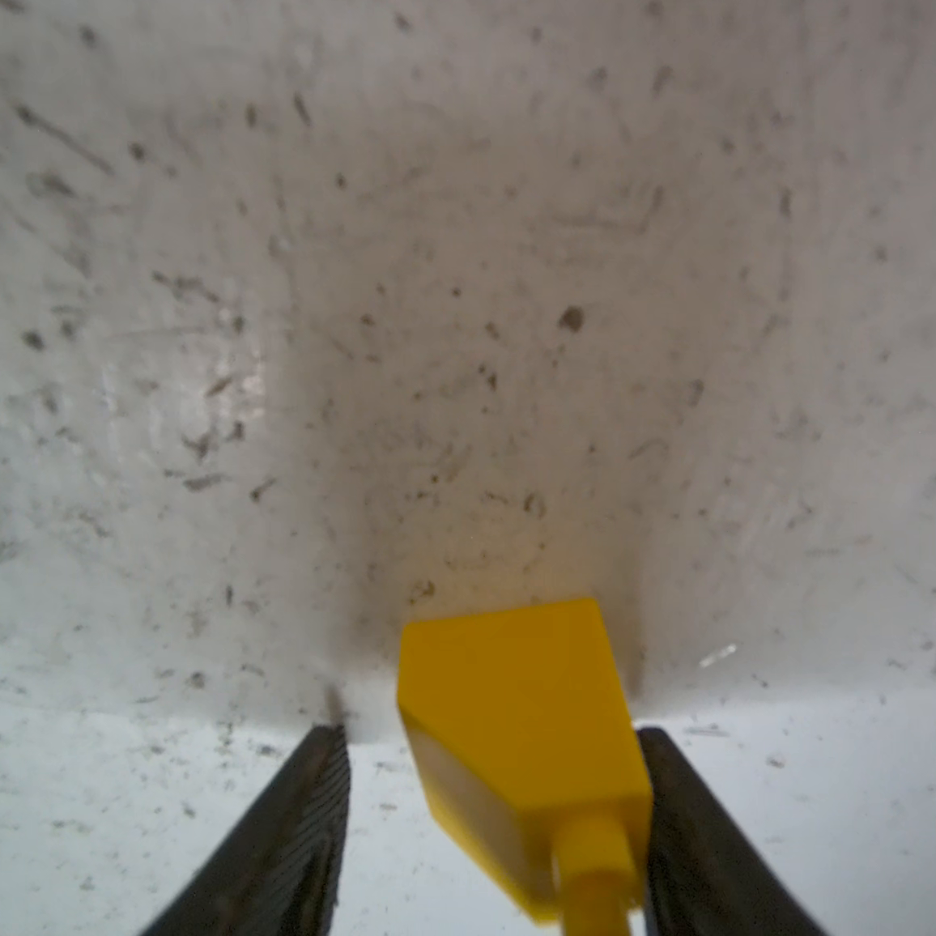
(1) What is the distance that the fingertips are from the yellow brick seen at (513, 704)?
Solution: About 0.029 meters
